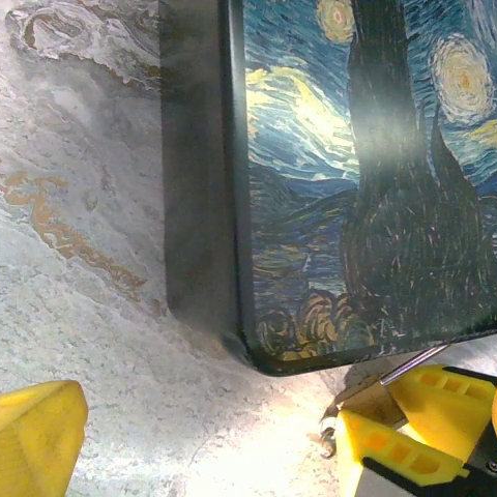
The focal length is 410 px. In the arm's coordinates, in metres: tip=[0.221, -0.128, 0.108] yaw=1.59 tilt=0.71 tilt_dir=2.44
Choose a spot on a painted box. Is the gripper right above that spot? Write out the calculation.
Painted box: at (390, 176)
Going straight down, the gripper lands at: (179, 343)
Offset right in the image: about 0.041 m
Offset up in the image: about 0.058 m
Image right, in the arm's axes = (cos(yaw), sin(yaw)) = (cos(1.59), sin(1.59)) = (-0.019, 1.000)
Image up, in the arm's axes = (-sin(yaw), cos(yaw)) = (-1.000, -0.019)
Move = offset right * image right + offset up * image up = 0.041 * (-0.019, 1.000) + 0.058 * (-1.000, -0.019) = (-0.059, 0.040) m
Goal = tip + move = (0.221, -0.128) + (-0.059, 0.040) = (0.162, -0.088) m
Length of the move = sqrt((-0.059)^2 + 0.040^2) = 0.071 m
Lined up (within 0.02 m)? 0.071 >= 0.02, so no
